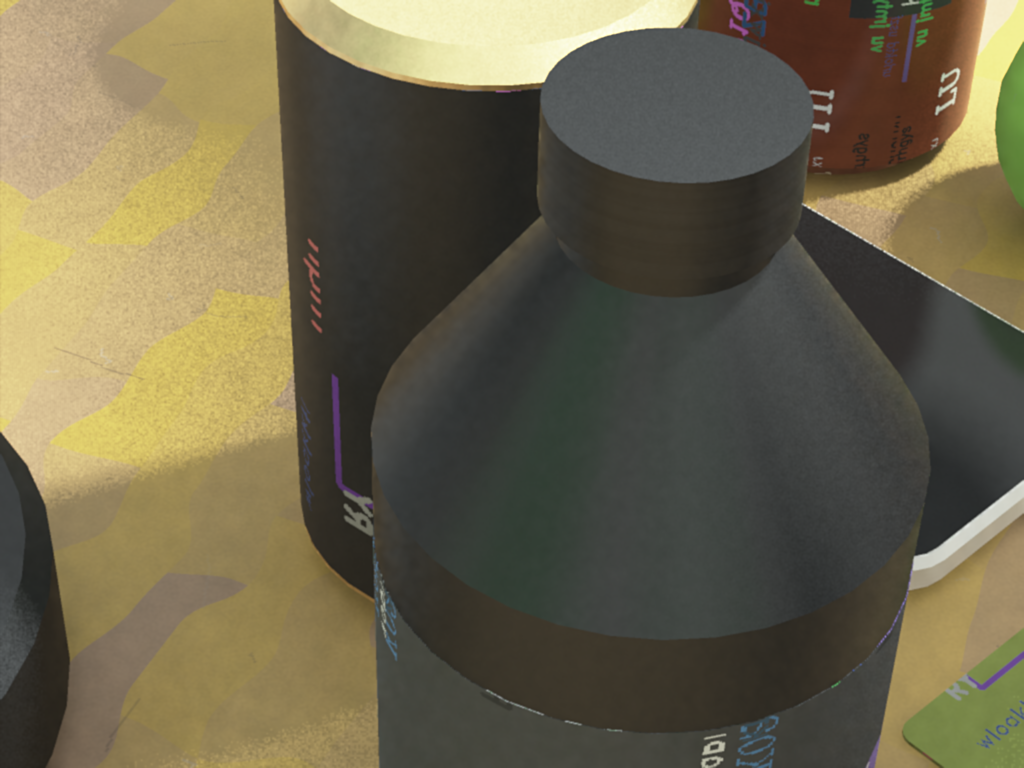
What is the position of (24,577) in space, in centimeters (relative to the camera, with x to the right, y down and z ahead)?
(-7.8, 3.1, 37.5)

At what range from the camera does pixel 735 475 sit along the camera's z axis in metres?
0.26

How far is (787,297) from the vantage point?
0.26m

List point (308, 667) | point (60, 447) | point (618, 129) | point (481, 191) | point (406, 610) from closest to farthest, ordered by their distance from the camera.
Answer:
1. point (618, 129)
2. point (406, 610)
3. point (481, 191)
4. point (308, 667)
5. point (60, 447)

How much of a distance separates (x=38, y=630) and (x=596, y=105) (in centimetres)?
16.0

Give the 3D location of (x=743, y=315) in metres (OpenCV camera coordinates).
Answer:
(0.026, -0.008, 0.260)

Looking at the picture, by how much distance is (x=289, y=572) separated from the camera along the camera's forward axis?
425mm

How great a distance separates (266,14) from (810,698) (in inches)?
12.95

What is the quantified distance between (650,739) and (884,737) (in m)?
0.14

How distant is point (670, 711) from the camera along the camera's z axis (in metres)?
0.27

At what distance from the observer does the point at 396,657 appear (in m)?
0.29

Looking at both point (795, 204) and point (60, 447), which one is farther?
point (60, 447)

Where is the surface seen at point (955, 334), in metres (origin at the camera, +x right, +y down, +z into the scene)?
(0.089, -0.010, 0.467)

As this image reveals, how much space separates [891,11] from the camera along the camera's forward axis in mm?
486

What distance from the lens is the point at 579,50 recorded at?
0.26 meters

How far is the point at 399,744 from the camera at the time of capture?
0.996 ft

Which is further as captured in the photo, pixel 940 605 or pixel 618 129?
pixel 940 605

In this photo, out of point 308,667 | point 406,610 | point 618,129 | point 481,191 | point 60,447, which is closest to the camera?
point 618,129

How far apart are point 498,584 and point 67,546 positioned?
0.595 feet

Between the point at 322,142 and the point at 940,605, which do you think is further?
the point at 940,605

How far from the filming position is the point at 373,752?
394mm

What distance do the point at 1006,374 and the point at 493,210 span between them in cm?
14.9

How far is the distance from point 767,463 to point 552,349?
2.7 cm
